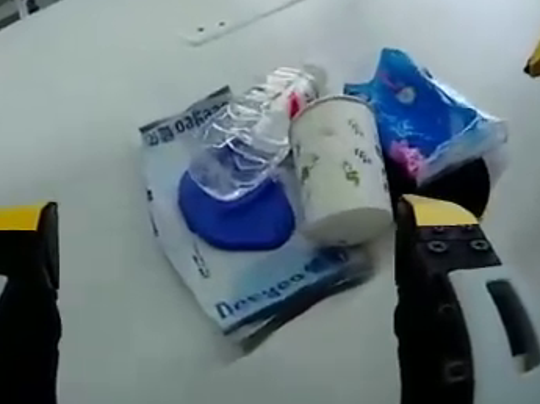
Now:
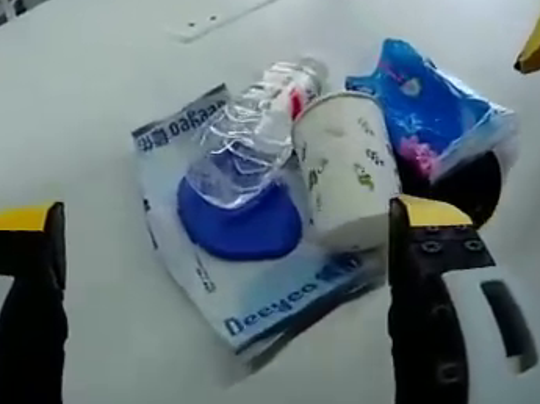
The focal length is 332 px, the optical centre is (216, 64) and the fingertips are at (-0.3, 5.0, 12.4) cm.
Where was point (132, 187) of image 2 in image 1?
[136, 178]
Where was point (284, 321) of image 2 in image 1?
[271, 307]
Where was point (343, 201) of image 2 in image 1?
[330, 196]
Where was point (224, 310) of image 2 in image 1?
[217, 296]
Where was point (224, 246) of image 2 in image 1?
[222, 236]
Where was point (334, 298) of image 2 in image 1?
[320, 288]
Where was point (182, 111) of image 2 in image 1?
[187, 110]
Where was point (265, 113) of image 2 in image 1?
[265, 113]
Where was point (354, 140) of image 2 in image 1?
[344, 139]
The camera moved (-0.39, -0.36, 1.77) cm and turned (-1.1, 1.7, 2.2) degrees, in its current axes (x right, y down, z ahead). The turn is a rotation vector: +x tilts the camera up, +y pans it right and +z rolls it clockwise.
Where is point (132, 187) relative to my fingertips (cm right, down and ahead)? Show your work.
In image 1: (136, 178)
Lens distortion: large, but it mostly cancels out here
Corrected for the turn = (136, 178) rotated by (1.1, -1.7, -2.2) degrees = (130, 175)
Parallax in y = 175 - 187 = -12 px
Pixels from centre = 175 - 64 = 111 px
Depth = (focal length * move down - pixels from centre * move ahead) / parallax = (332 * (-0.36) - 111 * 1.77) / (-12) = (-119.52 - 196.47) / (-12) = -315.99 / (-12) = 26.3 cm
Right of the camera ~ -7.2 cm
Down from the camera ~ 10.4 cm
Offset = (right, down, depth) - fingertips = (-7.2, 10.4, 26.3) - (-0.3, 5.0, 12.4) = (-6.9, 5.4, 13.9) cm
Would the fingertips close on that exact spot? no
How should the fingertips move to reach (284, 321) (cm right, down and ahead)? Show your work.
In image 1: (271, 307)
Lens distortion: too large to triangulate
Depth ~ 13.4 cm
Right of the camera ~ 3.6 cm
Down from the camera ~ 13.6 cm
Offset = (right, down, depth) - fingertips = (3.6, 13.6, 13.4) - (-0.3, 5.0, 12.4) = (3.9, 8.6, 1.0) cm
Would the fingertips close on that exact spot? no
